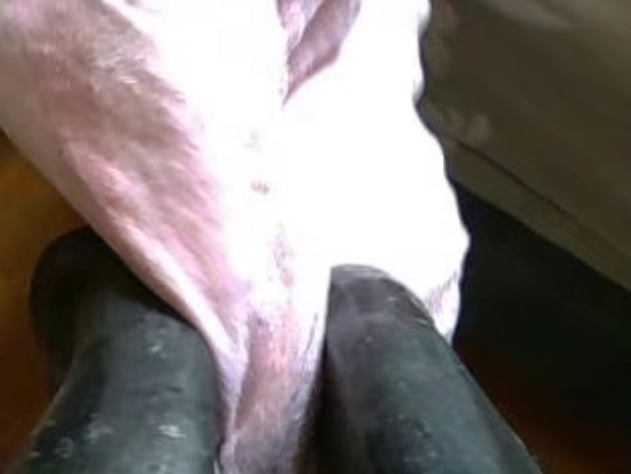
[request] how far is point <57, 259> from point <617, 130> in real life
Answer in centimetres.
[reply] 33.7
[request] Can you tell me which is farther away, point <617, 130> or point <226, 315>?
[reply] point <617, 130>
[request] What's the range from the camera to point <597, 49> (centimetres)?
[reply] 33.9
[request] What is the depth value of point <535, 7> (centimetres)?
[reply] 33.5
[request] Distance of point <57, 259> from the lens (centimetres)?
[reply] 7.3
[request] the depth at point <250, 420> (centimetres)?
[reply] 6.9
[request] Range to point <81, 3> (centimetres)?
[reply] 6.8
